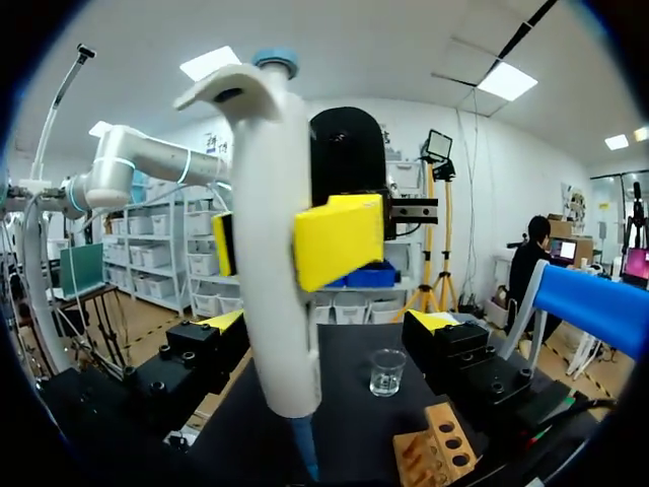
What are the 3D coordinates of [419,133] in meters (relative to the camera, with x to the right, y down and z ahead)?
(1.076, -1.237, 2.169)

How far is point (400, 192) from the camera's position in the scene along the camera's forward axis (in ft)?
5.675

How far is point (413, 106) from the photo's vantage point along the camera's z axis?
2148 millimetres

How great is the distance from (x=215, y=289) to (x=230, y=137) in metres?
1.898

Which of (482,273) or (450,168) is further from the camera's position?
(482,273)

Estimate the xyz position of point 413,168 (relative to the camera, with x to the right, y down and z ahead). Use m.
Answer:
(0.729, -0.592, 1.684)

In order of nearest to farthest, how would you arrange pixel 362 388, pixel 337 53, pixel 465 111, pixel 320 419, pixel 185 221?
pixel 320 419, pixel 362 388, pixel 337 53, pixel 185 221, pixel 465 111

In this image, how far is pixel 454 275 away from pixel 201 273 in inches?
112.16

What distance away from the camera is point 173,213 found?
80.79 inches

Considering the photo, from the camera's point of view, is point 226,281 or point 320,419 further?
point 226,281

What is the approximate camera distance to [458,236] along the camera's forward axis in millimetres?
2199

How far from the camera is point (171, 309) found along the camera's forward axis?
2.071 metres

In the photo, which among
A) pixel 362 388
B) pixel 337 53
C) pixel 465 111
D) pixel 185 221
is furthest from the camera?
pixel 465 111

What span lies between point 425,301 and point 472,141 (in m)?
2.104

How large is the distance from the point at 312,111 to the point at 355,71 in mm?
745

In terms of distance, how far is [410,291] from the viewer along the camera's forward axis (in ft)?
6.826

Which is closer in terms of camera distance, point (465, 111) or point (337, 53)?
point (337, 53)

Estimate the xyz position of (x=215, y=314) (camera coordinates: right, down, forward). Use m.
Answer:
(-1.175, 0.793, 1.898)

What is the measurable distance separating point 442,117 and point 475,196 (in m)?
1.081

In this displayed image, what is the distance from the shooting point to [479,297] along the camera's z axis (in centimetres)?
220.7

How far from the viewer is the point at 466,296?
2.232 meters

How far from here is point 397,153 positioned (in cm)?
219.5

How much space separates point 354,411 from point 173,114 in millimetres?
3481
